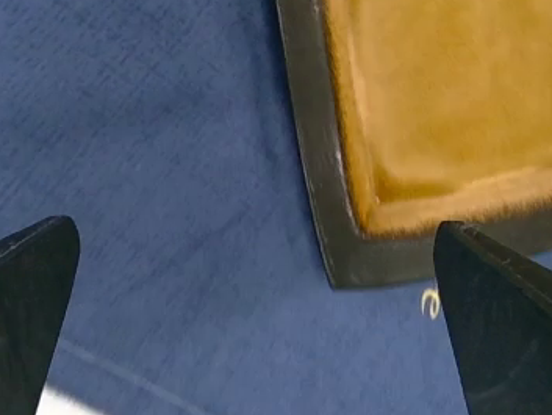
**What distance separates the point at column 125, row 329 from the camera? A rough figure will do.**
Approx. 26 centimetres

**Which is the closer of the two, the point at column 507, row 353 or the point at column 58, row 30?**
The point at column 507, row 353

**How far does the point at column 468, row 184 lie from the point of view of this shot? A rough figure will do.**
Approx. 30 centimetres

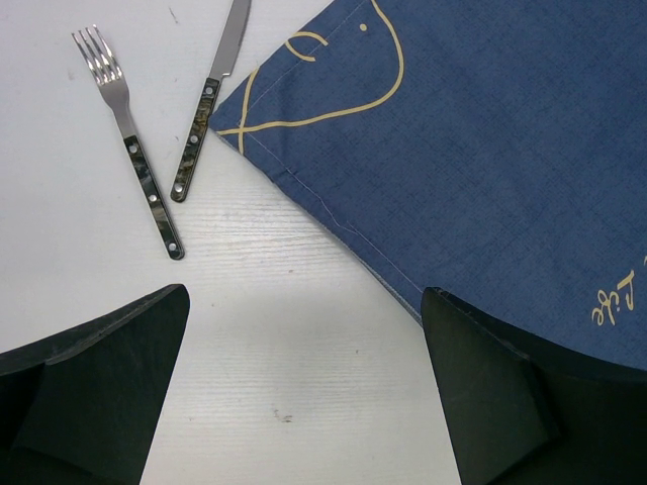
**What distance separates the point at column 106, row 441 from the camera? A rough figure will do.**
Approx. 9 centimetres

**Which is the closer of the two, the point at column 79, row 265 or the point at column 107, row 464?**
The point at column 107, row 464

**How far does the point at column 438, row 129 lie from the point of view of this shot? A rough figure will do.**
Approx. 36 centimetres

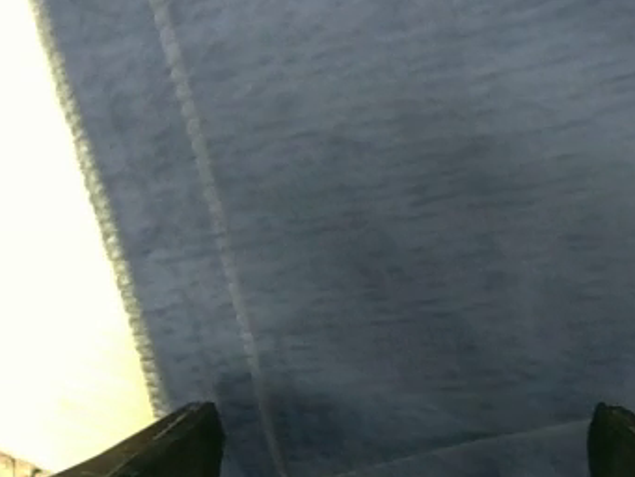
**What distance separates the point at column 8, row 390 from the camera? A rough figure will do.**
Approx. 17 centimetres

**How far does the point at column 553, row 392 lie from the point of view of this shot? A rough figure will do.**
Approx. 15 centimetres

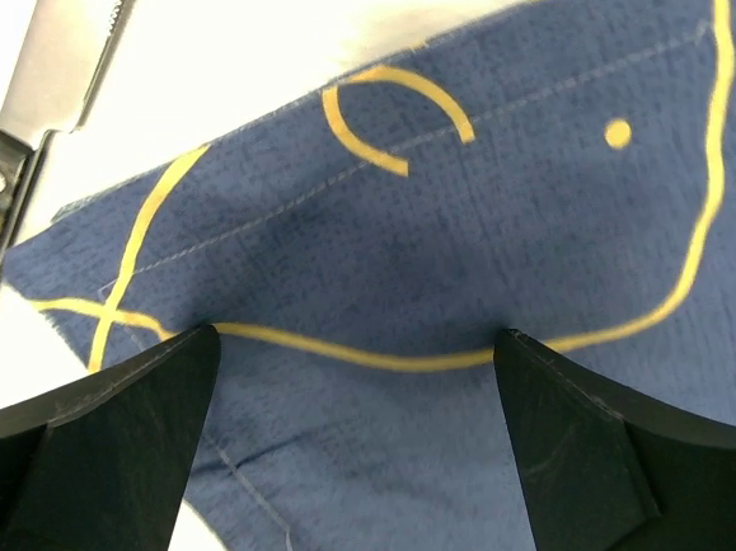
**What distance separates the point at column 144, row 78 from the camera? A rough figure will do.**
Approx. 13 centimetres

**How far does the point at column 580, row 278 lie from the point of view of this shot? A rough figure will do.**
Approx. 14 centimetres

